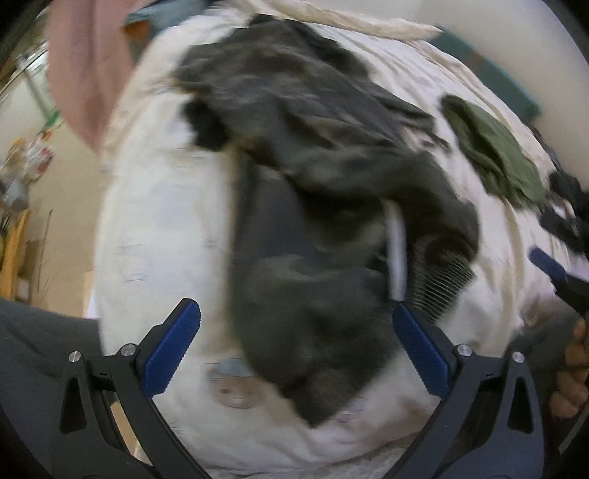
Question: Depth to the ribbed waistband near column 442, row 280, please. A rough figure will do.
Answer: The camera is separated from the ribbed waistband near column 442, row 280 by 16 cm.

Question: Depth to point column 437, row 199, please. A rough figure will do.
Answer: The camera is separated from point column 437, row 199 by 17 cm.

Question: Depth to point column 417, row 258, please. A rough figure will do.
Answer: The camera is separated from point column 417, row 258 by 17 cm.

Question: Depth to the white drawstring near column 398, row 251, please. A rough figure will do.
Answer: The camera is separated from the white drawstring near column 398, row 251 by 17 cm.

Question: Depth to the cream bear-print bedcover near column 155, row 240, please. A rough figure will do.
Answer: The camera is separated from the cream bear-print bedcover near column 155, row 240 by 22 cm.

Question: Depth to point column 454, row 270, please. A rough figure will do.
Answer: The camera is separated from point column 454, row 270 by 16 cm.

